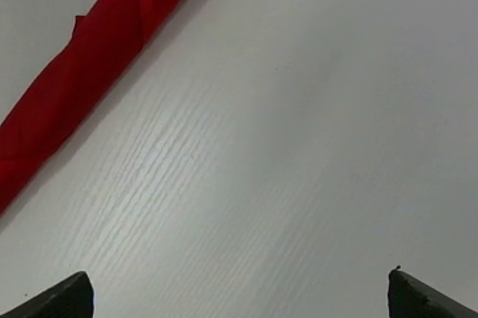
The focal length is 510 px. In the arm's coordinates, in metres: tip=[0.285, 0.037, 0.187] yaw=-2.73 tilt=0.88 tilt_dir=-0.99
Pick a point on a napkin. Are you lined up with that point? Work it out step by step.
Napkin: pixel (77, 81)
Spot straight below the gripper: (298, 236)
Gap right in the picture ≈ -0.139 m
Gap up in the picture ≈ 0.101 m
Picture right, in the arm's axes = (cos(yaw), sin(yaw)) = (cos(-2.73), sin(-2.73)) = (-0.916, -0.400)
Picture up, in the arm's axes = (-sin(yaw), cos(yaw)) = (0.400, -0.916)
Move = gap right × picture right + gap up × picture up = -0.139 × (-0.916, -0.400) + 0.101 × (0.400, -0.916) = (0.168, -0.037) m
New position = tip + move = (0.285, 0.037) + (0.168, -0.037) = (0.453, 0.000) m
Length of the move = √(0.168² + (-0.037)²) = 0.172 m
Lined up (within 0.02 m)? 0.172 ≥ 0.02, so no
